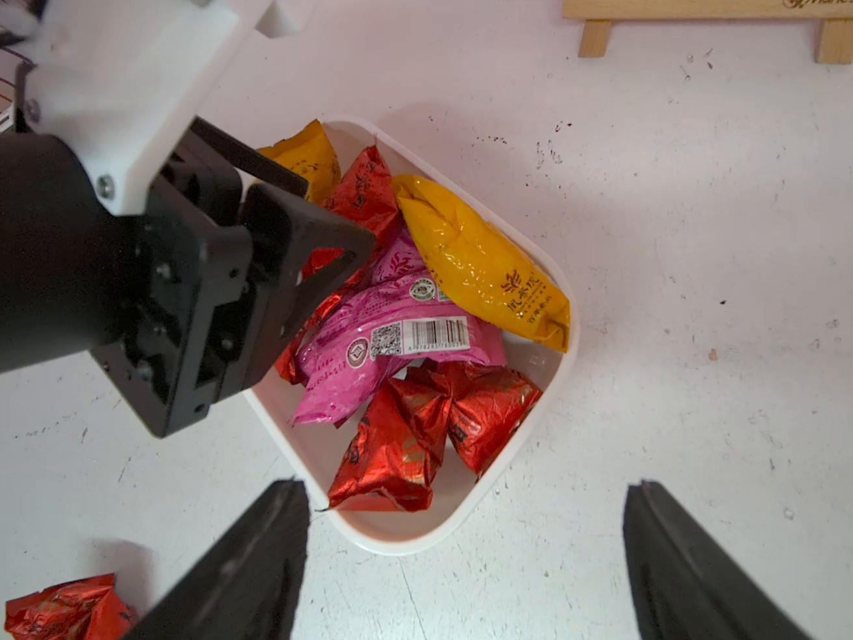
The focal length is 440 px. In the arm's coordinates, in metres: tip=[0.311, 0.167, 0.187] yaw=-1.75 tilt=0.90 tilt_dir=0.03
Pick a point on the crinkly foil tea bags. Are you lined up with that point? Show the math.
Crinkly foil tea bags: pixel (412, 334)
Spot straight below the gripper: (556, 482)
Offset right in the picture ~ -0.065 m
Offset up in the picture ~ 0.066 m
Picture right, in the arm's axes = (cos(yaw), sin(yaw)) = (cos(-1.75), sin(-1.75)) = (-0.178, -0.984)
Picture up, in the arm's axes = (-sin(yaw), cos(yaw)) = (0.984, -0.178)
Move = offset right * picture right + offset up * picture up = -0.065 * (-0.178, -0.984) + 0.066 * (0.984, -0.178) = (0.077, 0.052) m
New position = tip + move = (0.311, 0.167) + (0.077, 0.052) = (0.388, 0.219) m
Length of the move = sqrt(0.077**2 + 0.052**2) = 0.093 m
Lined up (within 0.02 m)? 0.093 >= 0.02, so no
